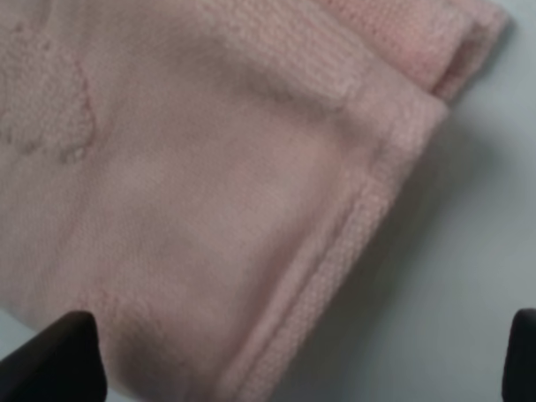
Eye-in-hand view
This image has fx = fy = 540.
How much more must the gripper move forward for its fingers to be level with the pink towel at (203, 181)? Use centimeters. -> 1.3 centimeters
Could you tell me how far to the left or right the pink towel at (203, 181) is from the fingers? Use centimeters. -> 2.0 centimeters to the left
